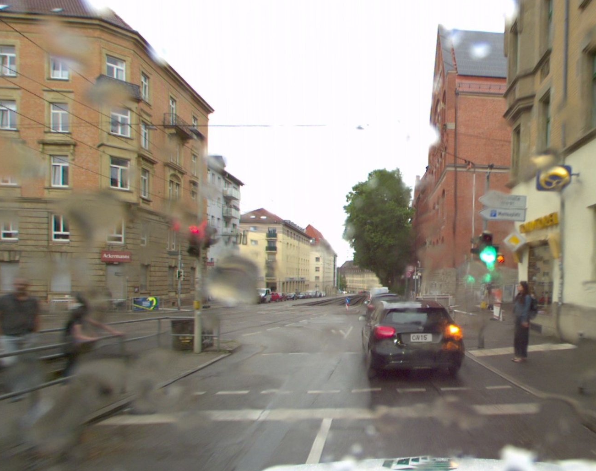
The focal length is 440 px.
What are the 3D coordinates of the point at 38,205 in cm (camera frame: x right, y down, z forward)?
(-1660, -168, 3591)

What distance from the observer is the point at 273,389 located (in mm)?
7296

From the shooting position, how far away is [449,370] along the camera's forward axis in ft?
23.6

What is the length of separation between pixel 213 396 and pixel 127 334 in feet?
5.46

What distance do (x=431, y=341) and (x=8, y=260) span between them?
35.5 m

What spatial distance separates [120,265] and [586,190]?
107 ft

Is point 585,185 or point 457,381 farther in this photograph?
point 585,185

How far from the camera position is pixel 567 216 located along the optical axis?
35.3ft

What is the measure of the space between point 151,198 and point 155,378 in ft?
105

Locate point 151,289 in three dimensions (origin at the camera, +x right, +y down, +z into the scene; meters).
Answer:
(-10.79, 4.36, 38.63)

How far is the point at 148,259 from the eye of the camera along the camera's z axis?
126 feet

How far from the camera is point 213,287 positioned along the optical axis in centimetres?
6277

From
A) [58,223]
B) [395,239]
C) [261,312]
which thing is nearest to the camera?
[261,312]

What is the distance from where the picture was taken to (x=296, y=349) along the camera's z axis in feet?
39.5

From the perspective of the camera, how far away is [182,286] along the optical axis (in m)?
44.1

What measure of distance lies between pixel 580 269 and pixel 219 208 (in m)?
57.5

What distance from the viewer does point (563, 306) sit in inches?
417

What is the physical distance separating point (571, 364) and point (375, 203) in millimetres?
55903

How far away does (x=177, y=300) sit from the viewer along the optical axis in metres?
37.5

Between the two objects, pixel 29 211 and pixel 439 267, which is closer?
pixel 29 211

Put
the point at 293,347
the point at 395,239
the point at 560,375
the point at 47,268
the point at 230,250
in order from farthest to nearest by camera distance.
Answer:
the point at 230,250
the point at 395,239
the point at 47,268
the point at 293,347
the point at 560,375

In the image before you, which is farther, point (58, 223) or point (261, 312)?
point (58, 223)

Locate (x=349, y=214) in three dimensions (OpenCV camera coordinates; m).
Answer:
(8.37, -3.15, 68.90)
